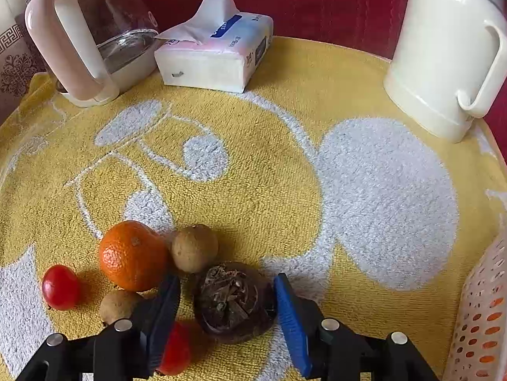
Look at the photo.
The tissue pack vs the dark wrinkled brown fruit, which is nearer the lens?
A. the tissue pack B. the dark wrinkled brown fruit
B.
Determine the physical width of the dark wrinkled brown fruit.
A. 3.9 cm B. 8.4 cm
A.
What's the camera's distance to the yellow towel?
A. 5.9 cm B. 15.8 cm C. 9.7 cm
B.
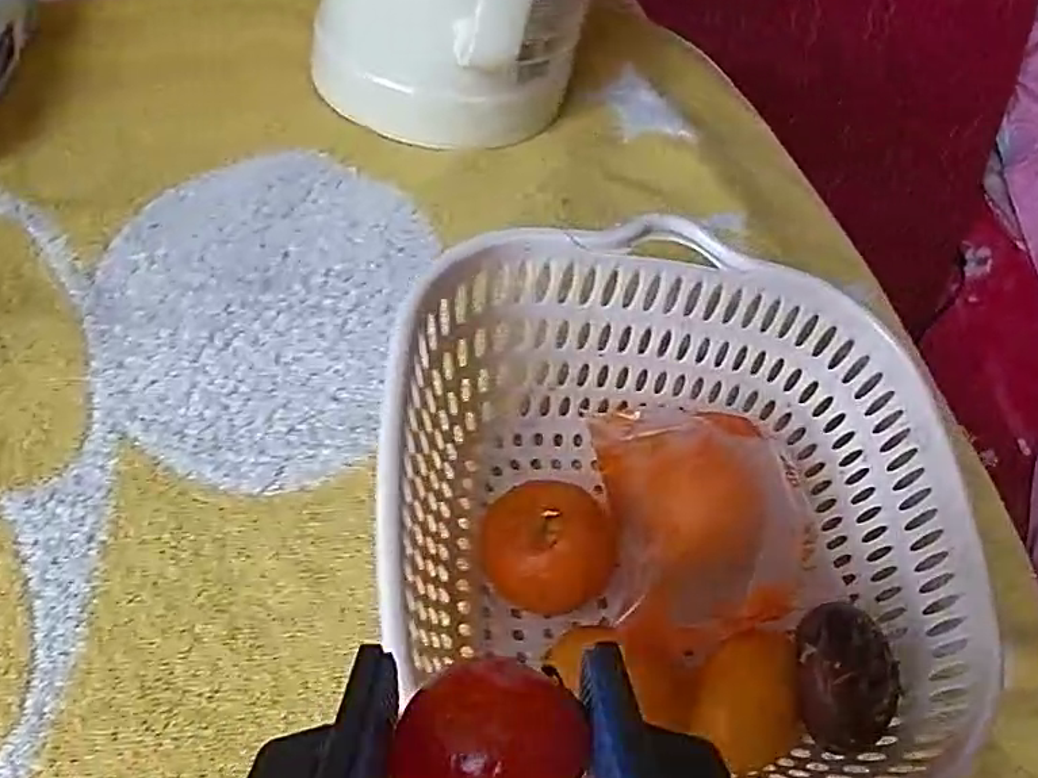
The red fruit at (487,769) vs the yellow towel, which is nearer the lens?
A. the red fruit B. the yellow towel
A.
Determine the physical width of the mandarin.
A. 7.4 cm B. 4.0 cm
B.
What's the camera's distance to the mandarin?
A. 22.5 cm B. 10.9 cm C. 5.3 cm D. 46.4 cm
A.
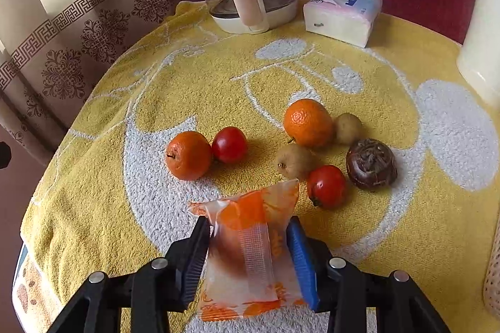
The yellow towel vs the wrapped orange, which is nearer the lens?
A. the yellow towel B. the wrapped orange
B.
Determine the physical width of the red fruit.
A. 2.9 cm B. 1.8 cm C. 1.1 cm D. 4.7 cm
A.
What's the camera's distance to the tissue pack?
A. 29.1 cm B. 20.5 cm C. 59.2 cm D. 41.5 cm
B.
